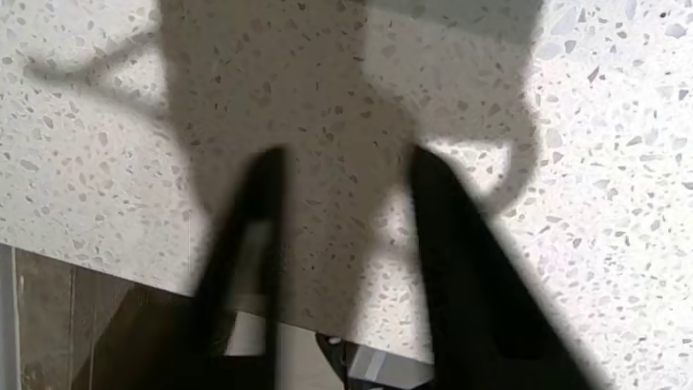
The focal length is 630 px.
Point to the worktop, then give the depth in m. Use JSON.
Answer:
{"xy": [65, 36], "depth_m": 0.210}

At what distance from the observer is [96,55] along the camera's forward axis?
21.2 centimetres

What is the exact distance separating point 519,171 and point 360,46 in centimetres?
7.1

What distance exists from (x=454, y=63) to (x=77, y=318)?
0.579m

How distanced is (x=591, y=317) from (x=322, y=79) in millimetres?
141

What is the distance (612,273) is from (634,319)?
0.97 inches

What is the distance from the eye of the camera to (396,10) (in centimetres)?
19.7

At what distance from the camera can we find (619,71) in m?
0.202

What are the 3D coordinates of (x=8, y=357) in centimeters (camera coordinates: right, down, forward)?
(-37.1, 17.9, 65.3)

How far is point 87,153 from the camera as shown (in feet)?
0.765

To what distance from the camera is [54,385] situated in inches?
27.02

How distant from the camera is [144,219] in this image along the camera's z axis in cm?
24.7

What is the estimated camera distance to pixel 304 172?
22.9 cm

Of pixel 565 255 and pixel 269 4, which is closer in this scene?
pixel 269 4

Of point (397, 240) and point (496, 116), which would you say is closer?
point (496, 116)

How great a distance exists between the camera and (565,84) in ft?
0.675

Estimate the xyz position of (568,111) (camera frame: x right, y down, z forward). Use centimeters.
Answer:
(7.2, -2.7, 21.0)
